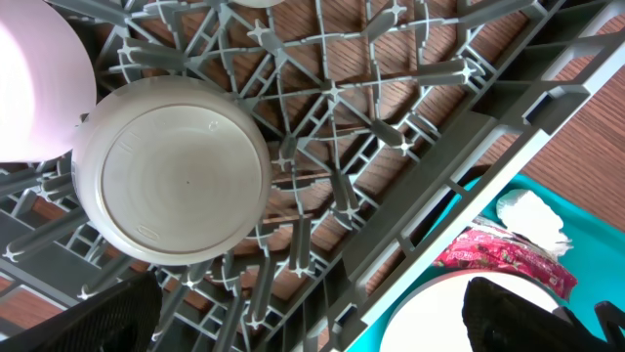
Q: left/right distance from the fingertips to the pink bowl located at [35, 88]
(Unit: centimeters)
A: 16.7 cm left.
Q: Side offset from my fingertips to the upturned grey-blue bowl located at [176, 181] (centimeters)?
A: 7.4 cm left.
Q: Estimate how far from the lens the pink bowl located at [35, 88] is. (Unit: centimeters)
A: About 19.0 cm.
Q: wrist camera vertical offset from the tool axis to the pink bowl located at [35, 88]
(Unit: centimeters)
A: 3.7 cm up.
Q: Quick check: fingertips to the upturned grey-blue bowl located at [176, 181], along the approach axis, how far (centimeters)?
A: About 8.2 cm.
